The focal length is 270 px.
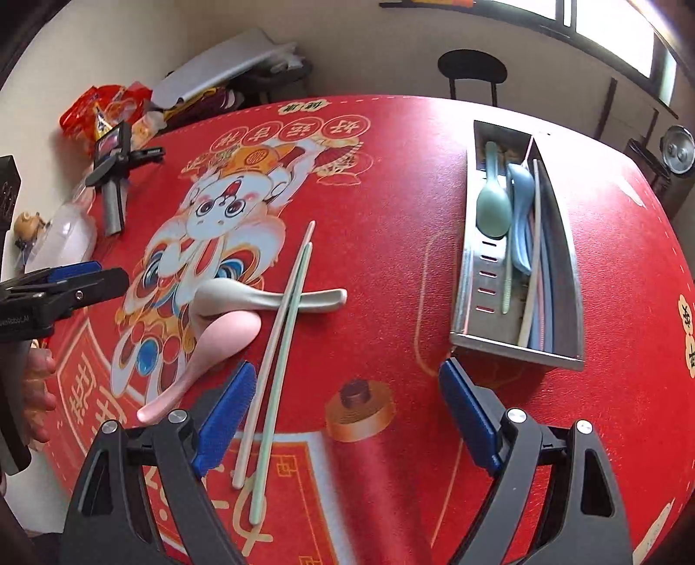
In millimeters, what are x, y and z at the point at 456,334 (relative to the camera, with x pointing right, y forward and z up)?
(62, 138, -25)

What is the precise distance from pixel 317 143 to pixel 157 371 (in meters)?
0.34

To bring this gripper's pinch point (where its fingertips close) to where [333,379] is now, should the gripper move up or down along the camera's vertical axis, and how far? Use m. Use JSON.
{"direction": "down", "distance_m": 0.026}

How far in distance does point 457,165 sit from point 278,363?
280 mm

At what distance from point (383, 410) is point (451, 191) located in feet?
0.71

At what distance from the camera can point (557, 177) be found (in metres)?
0.24

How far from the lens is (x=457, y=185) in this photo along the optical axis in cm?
25.1

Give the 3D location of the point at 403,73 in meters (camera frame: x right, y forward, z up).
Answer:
(0.242, 0.830, 0.904)

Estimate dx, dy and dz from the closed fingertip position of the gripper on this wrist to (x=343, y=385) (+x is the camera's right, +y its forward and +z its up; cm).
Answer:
(-0.3, 4.6, -2.9)

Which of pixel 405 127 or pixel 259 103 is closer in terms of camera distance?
pixel 405 127

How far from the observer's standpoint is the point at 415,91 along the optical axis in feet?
2.94

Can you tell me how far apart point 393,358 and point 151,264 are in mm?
302

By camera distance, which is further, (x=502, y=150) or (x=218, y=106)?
(x=218, y=106)

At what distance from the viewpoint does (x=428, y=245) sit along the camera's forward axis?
0.719ft

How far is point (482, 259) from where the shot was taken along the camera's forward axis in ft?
0.67

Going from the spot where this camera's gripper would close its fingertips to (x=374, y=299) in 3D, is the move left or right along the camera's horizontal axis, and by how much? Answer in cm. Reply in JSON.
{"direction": "right", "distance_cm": 2.1}

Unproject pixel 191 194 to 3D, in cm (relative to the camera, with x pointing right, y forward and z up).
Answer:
(-22.6, 32.7, 13.9)

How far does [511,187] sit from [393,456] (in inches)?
10.18

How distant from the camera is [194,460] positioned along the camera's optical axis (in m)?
0.06

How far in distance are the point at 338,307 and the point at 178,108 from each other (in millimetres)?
858

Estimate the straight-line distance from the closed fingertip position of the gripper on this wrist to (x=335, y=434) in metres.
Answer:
0.07

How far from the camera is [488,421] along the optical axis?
72mm

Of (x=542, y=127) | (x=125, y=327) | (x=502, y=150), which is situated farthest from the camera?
(x=542, y=127)

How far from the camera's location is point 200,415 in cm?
7.5

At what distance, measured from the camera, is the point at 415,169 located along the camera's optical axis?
271mm

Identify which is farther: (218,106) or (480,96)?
(480,96)

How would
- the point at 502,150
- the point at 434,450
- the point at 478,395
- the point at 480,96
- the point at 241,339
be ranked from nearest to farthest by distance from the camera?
the point at 478,395
the point at 434,450
the point at 241,339
the point at 502,150
the point at 480,96
